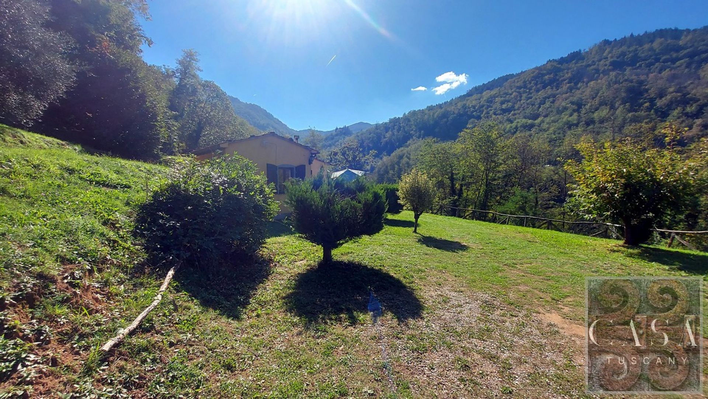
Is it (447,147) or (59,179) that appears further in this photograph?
(447,147)

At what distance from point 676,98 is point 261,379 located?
162ft

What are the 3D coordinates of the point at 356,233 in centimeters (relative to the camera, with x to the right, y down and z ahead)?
(5, 87, 643)

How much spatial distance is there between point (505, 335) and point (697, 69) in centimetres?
6236

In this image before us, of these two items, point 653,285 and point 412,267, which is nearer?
point 653,285

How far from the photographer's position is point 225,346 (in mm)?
3172

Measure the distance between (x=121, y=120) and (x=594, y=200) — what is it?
22172mm

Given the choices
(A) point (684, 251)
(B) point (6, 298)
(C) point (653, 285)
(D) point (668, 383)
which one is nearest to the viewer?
(B) point (6, 298)

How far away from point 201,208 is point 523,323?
628 centimetres

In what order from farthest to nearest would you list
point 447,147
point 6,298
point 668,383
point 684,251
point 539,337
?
point 447,147
point 684,251
point 539,337
point 668,383
point 6,298

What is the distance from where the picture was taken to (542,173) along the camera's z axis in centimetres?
2708

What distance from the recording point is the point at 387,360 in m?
3.19

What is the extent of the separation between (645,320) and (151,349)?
6.71 metres

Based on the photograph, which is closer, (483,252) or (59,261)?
(59,261)

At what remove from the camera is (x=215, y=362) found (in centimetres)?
287

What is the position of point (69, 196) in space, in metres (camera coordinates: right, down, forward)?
(-5.52, -0.05, 4.87)

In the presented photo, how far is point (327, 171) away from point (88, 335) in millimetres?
5013

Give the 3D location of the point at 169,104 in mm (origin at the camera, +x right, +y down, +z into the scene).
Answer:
(-17820, -9133, 24219)

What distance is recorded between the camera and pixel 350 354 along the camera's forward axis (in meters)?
3.30

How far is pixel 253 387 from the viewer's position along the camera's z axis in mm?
2631

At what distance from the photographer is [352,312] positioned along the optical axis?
444 cm

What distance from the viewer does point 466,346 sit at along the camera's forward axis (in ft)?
11.6

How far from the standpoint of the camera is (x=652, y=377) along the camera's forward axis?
287 cm
